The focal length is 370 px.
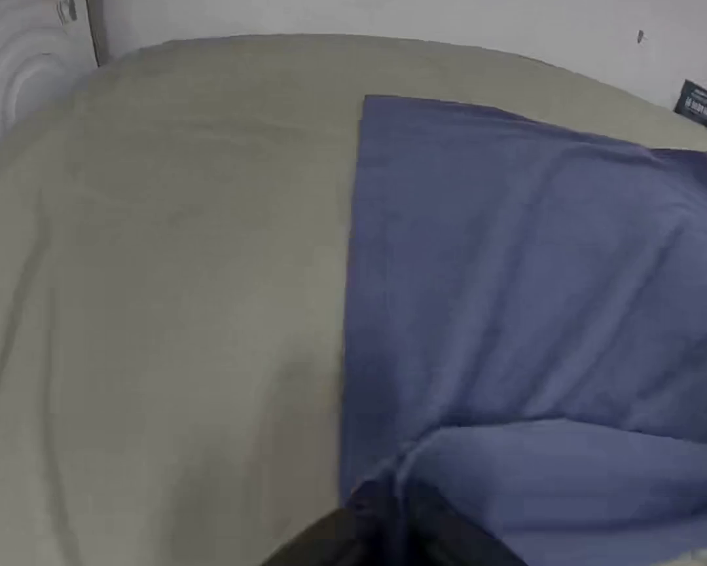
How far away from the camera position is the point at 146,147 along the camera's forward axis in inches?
12.33

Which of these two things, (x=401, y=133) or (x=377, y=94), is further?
(x=377, y=94)

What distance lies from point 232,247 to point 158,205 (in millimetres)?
85

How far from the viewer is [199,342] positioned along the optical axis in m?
0.169

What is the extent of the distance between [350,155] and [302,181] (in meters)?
0.052

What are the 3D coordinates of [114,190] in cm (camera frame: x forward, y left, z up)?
(26.4, 19.7, 8.1)

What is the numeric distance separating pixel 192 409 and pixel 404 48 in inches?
31.18

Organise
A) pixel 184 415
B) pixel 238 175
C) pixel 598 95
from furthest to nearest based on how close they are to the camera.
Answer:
pixel 598 95 > pixel 238 175 > pixel 184 415

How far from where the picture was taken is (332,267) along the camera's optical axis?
0.664 ft

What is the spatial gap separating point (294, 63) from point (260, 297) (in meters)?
0.496

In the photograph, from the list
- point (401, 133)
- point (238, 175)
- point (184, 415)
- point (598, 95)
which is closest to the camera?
point (184, 415)

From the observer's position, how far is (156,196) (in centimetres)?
25.3

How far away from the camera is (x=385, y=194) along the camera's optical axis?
0.250 metres

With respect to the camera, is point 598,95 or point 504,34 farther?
point 504,34

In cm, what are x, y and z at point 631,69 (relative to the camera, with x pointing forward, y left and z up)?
(78.8, -79.0, 68.2)

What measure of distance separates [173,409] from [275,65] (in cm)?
55.0

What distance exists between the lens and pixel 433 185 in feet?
0.845

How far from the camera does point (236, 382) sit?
0.156m

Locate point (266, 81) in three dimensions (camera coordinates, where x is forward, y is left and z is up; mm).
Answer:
(449, 120, 269)

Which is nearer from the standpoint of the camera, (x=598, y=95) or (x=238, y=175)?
(x=238, y=175)

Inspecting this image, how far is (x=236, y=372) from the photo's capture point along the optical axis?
159 mm

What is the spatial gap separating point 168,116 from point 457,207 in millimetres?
338

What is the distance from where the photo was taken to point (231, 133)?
12.61 inches
